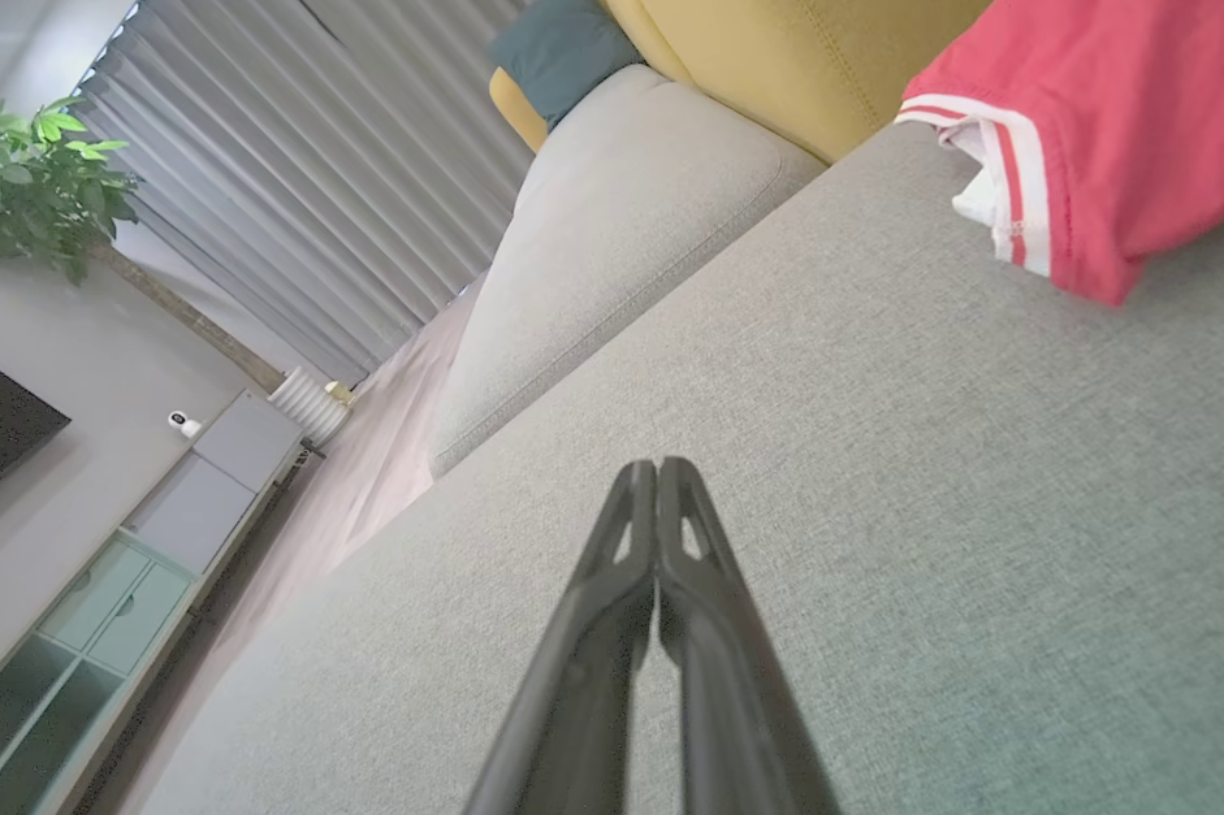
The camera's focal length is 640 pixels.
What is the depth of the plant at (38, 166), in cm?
288.6
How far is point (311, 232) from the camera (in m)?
3.70
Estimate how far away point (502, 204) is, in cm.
369.8
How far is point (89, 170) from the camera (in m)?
2.83
